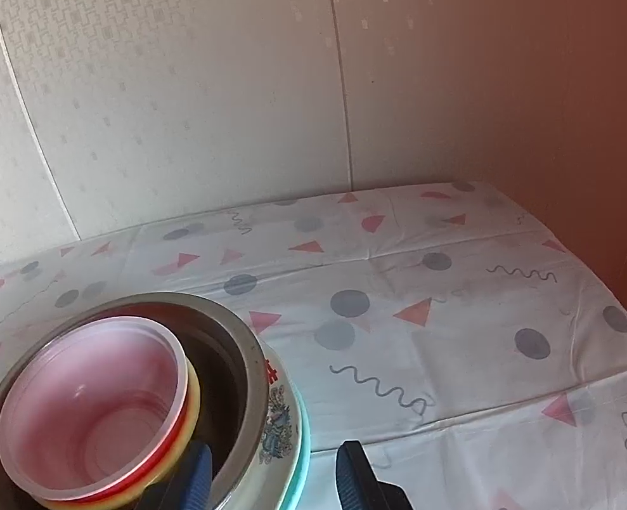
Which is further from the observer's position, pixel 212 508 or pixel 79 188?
pixel 79 188

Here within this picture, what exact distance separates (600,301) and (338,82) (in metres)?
0.384

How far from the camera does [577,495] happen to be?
0.157m

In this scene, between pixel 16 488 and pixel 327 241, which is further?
pixel 327 241

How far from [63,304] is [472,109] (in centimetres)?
58.6

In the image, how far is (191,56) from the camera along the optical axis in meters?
0.411

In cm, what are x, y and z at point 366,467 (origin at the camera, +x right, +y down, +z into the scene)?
(1.5, 5.5, 9.2)

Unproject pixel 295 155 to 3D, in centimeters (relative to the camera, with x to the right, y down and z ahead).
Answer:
(-2.2, -13.4, 50.8)

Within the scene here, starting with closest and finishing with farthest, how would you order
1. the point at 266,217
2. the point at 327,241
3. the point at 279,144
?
the point at 327,241 < the point at 266,217 < the point at 279,144

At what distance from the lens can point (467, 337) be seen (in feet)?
0.883

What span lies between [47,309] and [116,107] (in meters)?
0.256

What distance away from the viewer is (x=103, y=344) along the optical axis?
0.201m

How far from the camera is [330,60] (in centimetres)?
45.1

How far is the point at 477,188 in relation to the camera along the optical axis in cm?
48.9

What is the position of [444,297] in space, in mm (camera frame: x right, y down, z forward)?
(108, 31, 308)

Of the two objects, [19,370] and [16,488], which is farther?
[19,370]

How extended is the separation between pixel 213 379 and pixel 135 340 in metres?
0.054

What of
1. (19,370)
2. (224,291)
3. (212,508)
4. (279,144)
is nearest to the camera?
(212,508)

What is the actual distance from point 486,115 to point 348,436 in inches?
20.03

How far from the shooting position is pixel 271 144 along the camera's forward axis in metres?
0.493

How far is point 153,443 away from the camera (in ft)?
0.446

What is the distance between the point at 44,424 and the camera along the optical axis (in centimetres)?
16.8

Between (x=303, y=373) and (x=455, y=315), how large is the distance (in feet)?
0.422
